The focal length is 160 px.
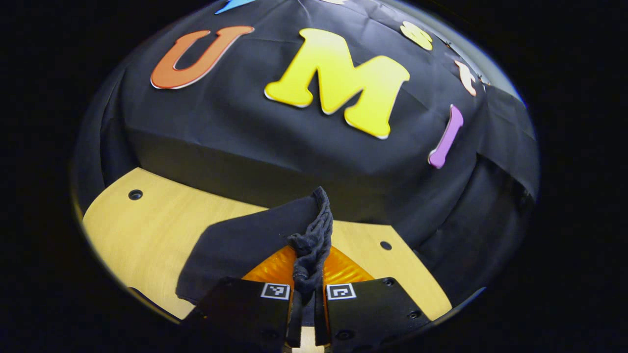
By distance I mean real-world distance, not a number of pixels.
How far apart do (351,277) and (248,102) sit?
35.7cm

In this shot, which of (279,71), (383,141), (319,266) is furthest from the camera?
(383,141)

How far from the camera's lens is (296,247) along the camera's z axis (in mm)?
115

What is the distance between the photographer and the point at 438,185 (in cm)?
49.1

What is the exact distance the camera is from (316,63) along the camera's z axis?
252mm

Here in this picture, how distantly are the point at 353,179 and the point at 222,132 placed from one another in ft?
1.123

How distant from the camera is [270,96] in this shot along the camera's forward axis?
0.276 meters

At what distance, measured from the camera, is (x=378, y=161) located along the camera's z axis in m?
0.383

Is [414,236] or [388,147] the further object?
[414,236]

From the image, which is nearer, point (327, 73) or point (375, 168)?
point (327, 73)

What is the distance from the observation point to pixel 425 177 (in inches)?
17.78

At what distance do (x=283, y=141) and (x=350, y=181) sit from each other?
0.201 m

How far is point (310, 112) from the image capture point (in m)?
0.304

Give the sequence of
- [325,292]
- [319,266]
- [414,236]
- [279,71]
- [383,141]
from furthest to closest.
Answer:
[414,236] > [383,141] > [279,71] > [319,266] > [325,292]

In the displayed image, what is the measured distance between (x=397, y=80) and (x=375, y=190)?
0.365 m

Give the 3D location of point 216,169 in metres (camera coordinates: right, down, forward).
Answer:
(-0.237, -0.028, 0.330)

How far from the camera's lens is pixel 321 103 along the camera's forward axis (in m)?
0.299

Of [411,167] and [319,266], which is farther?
[411,167]

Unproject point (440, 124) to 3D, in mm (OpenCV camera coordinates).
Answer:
(422, -210, 361)

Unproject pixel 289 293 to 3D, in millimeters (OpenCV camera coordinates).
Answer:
(-11, 63, 56)

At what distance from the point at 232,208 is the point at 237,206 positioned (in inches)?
0.60

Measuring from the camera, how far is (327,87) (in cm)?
28.3

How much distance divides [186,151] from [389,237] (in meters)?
0.717
